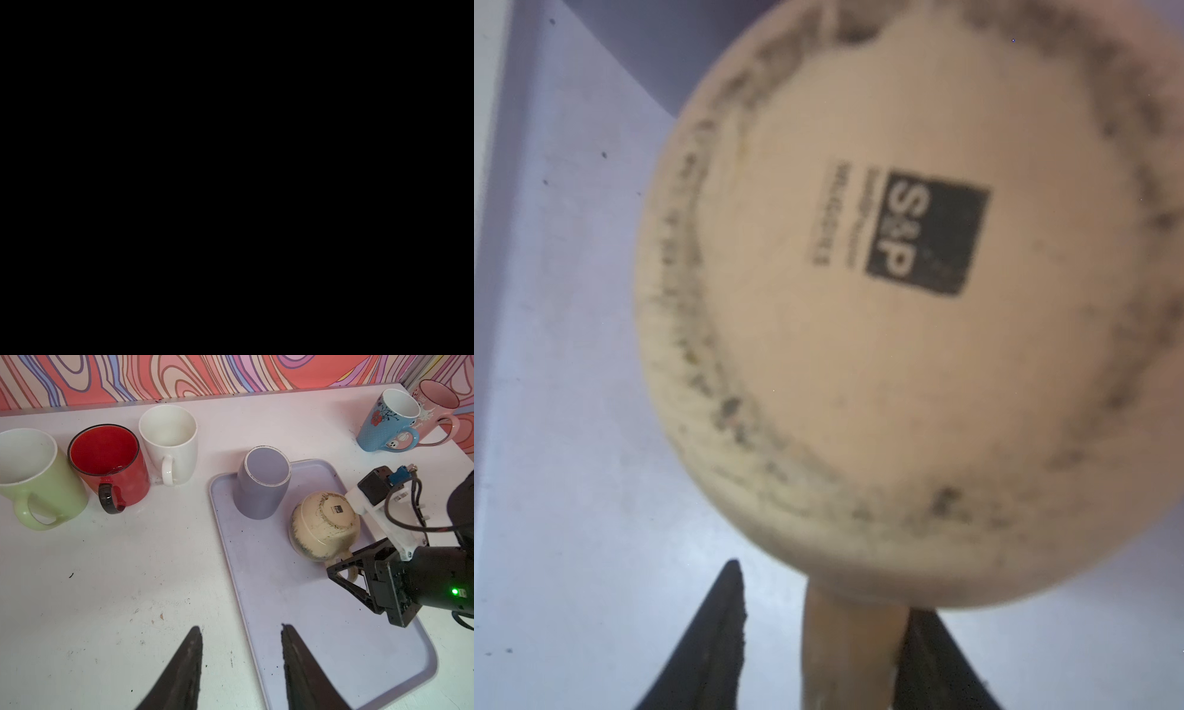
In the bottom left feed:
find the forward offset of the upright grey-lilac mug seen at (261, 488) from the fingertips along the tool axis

22.8 cm

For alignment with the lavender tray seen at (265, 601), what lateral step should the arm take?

right: 3.6 cm

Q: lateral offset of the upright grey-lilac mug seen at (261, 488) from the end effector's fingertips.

right: 3.1 cm

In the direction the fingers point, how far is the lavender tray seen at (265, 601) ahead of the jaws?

16.8 cm

